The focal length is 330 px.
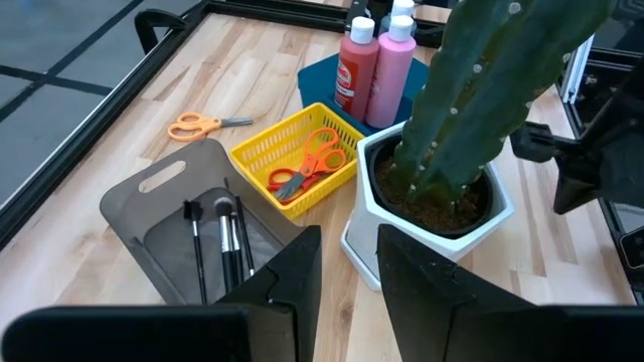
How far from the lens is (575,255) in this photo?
405mm

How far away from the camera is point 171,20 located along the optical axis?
620 millimetres

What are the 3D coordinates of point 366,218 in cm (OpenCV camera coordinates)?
(3.6, 2.9, 27.7)

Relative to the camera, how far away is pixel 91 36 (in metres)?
2.17

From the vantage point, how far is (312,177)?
1.435 feet

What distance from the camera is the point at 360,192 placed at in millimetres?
288

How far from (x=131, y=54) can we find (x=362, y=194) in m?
2.35

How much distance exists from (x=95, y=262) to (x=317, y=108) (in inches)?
12.99

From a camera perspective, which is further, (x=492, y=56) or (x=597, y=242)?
(x=597, y=242)

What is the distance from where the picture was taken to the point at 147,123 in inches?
19.62

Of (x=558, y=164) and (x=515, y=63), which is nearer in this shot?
(x=515, y=63)

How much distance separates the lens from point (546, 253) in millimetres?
405

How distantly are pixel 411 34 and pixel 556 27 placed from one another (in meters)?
0.29

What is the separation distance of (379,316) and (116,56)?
7.860ft

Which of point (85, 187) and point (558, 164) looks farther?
point (85, 187)

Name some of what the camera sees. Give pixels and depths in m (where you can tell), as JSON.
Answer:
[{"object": "yellow mesh-walled basket", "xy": [264, 151]}, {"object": "ribbed green cactus", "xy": [483, 101], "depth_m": 0.186}, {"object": "smoky grey translucent tray", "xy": [151, 205], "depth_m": 0.375}]

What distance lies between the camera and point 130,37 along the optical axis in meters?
2.18

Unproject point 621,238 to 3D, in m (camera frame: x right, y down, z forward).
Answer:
(0.375, 0.069, 0.406)
